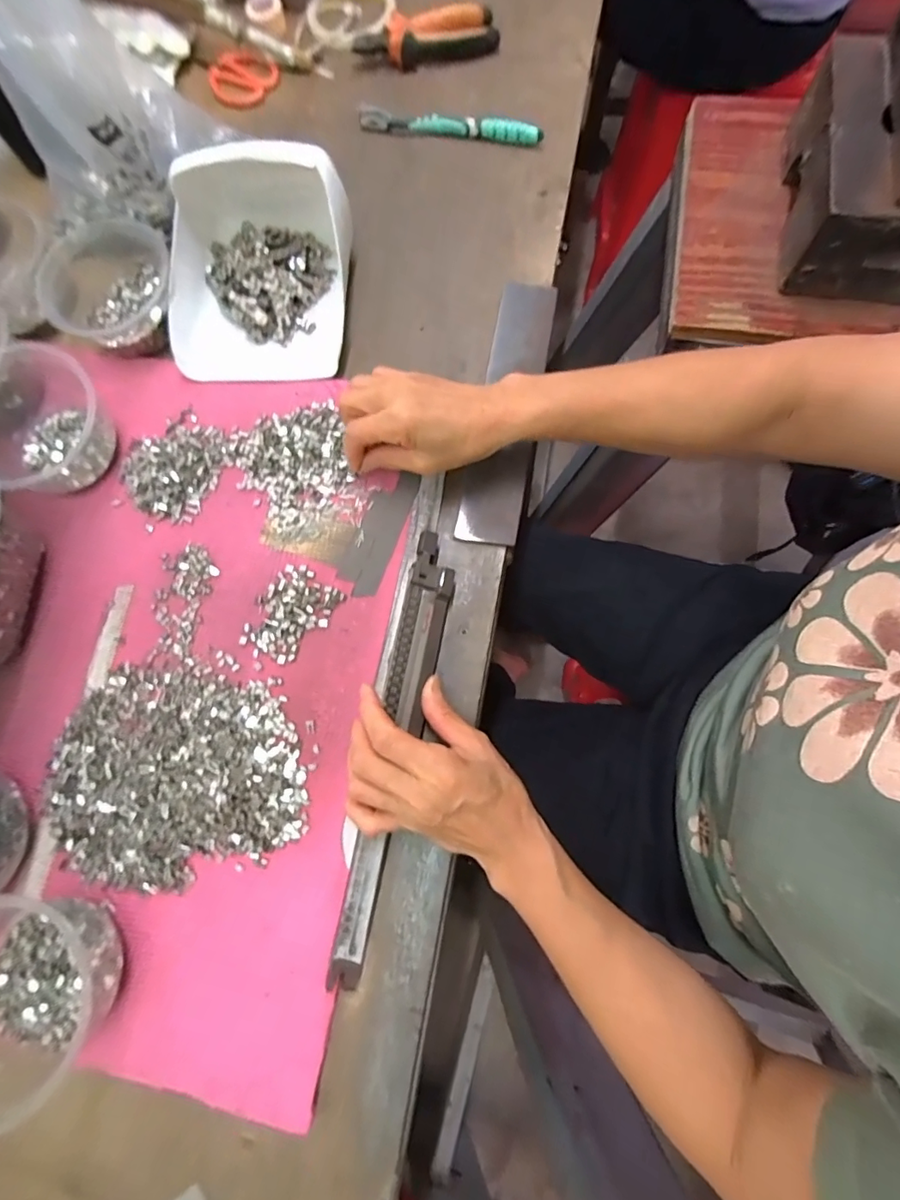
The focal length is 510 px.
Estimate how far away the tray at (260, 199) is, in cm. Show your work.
Opposite edges: (260, 140), (260, 382)
Real size across the view ≈ 20.5 cm
Size in pixels = 382 − 140 = 242 px
Distance = focal length × real size / size in pixels = 510 × 20.5 / 242 = 43.2 cm
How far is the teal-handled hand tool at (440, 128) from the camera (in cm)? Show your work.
Opposite edges: (358, 117), (543, 136)
Real size across the view ≈ 18.6 cm
Size in pixels = √((543 − 358)² + (136 − 117)²) = 186 px
Distance = focal length × real size / size in pixels = 510 × 18.6 / 186 = 51.0 cm
